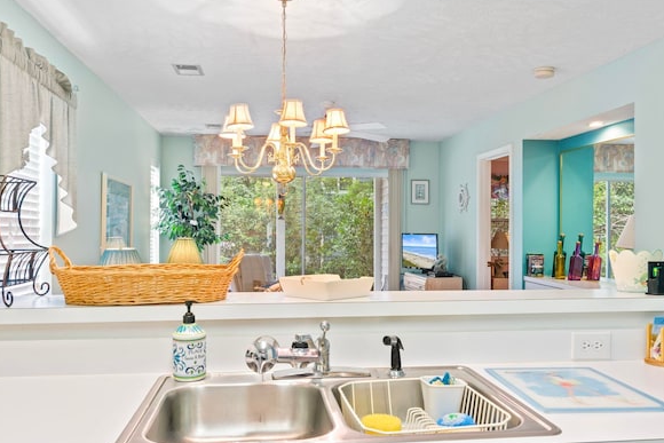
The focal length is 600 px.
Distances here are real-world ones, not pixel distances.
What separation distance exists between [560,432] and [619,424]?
0.15 metres

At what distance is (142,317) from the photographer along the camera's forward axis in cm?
166

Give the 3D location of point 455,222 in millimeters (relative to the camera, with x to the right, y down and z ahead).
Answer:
(1515, 14, 7323)

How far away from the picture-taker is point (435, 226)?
7950 mm

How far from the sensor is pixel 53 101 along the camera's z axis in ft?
10.8

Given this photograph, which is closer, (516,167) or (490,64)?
(490,64)

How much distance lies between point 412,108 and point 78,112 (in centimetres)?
299

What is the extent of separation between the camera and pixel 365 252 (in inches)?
321

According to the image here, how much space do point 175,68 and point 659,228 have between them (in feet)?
11.1

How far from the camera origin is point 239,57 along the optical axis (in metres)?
4.02

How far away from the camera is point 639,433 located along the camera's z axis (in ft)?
3.98

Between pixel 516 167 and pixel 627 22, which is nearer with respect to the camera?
pixel 627 22

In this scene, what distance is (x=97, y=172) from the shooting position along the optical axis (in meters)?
4.53

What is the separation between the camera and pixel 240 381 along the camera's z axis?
1.60m

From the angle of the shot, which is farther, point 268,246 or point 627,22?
point 268,246

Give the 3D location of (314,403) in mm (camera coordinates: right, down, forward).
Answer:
(-46, 477, 1567)

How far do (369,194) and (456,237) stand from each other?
149cm

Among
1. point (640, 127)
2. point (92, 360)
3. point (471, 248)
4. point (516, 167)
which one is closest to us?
point (92, 360)

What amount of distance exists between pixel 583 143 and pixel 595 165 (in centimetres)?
25

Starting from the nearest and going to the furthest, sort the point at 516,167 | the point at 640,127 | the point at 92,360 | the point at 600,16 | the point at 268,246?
the point at 92,360 < the point at 600,16 < the point at 640,127 < the point at 516,167 < the point at 268,246

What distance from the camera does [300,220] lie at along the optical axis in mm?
7993

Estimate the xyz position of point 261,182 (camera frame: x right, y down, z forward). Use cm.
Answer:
(-94, -52, 801)

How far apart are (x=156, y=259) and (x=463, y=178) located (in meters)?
3.81
